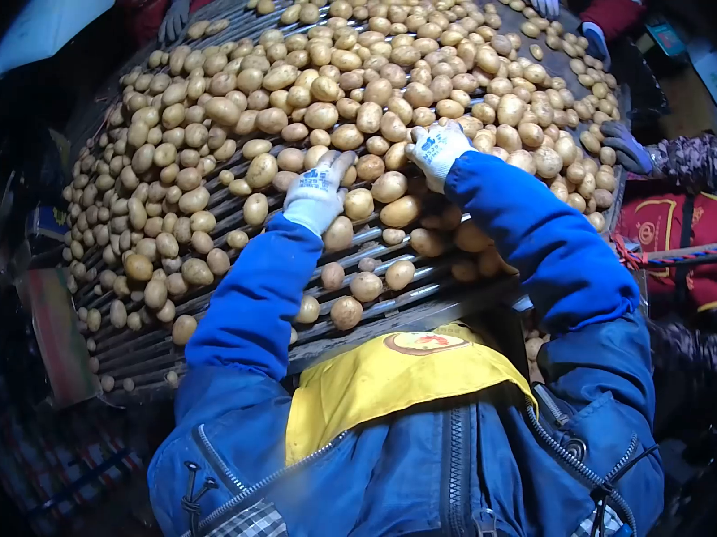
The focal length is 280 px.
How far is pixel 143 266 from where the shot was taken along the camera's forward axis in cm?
43.0

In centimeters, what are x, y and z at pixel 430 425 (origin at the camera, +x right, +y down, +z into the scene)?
(4.4, 9.5, 14.4)

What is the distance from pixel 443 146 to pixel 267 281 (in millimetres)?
288

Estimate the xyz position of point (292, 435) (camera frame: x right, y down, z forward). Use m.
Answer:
(-0.049, 0.125, 0.174)

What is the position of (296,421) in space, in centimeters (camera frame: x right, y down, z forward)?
(-4.9, 12.1, 18.9)

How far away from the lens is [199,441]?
0.452 ft

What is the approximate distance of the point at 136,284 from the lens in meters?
0.481

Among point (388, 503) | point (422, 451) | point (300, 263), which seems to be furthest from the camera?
point (300, 263)

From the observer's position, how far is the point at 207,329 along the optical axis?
272 millimetres

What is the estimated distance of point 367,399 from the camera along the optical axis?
0.538ft

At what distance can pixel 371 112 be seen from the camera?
0.407 meters

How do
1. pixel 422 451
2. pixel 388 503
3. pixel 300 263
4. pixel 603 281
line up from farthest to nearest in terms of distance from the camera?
pixel 300 263 → pixel 603 281 → pixel 422 451 → pixel 388 503

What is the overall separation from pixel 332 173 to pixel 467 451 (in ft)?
1.201

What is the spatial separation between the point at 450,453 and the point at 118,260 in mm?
761

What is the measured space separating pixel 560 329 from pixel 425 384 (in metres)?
0.162

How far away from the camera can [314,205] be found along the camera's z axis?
36.6 centimetres

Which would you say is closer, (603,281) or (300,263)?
(603,281)

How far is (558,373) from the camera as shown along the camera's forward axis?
18.5cm

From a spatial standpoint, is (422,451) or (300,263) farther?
(300,263)

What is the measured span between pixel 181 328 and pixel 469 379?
0.517m

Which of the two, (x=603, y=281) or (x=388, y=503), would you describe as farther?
(x=603, y=281)

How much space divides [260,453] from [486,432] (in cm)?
14.8

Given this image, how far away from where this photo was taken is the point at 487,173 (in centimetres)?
27.2
